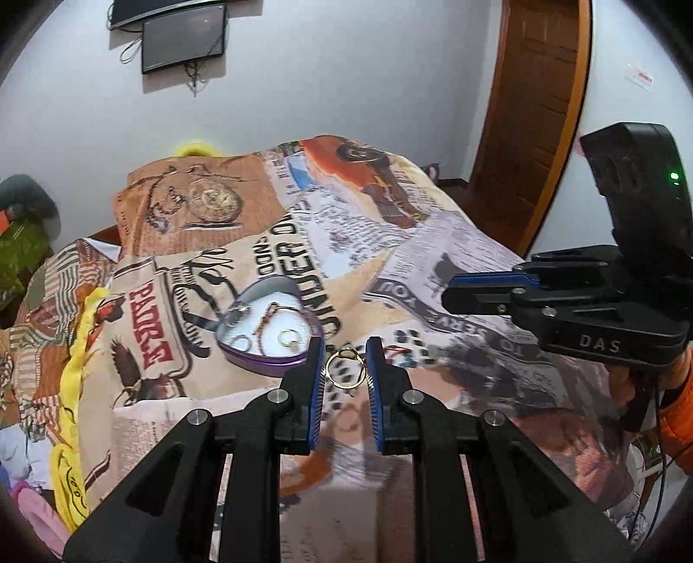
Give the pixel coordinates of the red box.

No red box in this image

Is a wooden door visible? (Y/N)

Y

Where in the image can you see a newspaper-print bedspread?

(433, 243)

